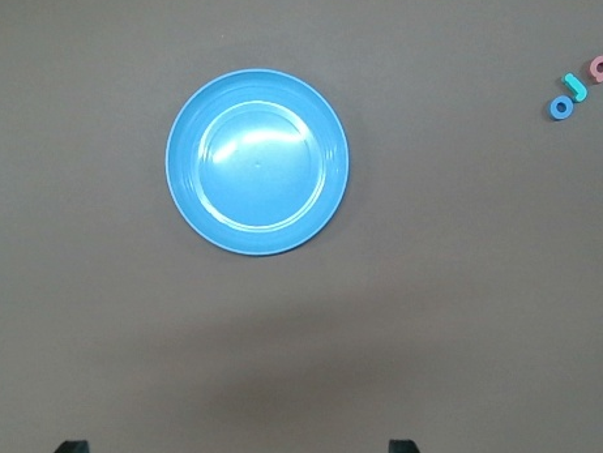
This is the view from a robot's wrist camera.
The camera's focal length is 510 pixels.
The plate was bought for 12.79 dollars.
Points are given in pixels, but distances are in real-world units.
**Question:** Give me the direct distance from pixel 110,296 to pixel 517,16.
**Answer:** 21.6 inches

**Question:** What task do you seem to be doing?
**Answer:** I can't tell for certain, but it may involve moving the small letter-shaped pieces or the plate on the surface.

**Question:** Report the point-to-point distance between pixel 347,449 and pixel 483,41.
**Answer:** 19.2 inches

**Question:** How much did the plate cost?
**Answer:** The plate cost 12.79 dollars.

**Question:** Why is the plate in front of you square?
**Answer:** The plate isn't square; it's round.

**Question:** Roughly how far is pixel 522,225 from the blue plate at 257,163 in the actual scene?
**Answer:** 12.1 inches

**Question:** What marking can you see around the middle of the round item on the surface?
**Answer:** A shiny circular ridge

